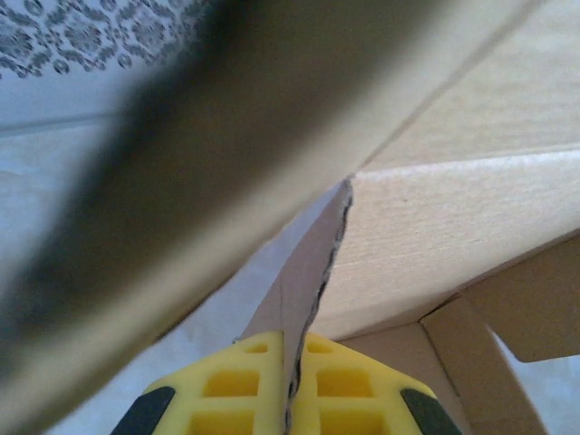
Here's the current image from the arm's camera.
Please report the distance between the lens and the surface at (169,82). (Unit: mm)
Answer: 394
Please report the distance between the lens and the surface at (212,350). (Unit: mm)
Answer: 248
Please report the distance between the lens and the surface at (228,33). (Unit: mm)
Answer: 375
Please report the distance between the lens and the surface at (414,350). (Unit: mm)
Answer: 235
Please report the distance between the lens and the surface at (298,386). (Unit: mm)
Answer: 64
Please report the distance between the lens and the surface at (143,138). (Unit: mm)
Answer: 362
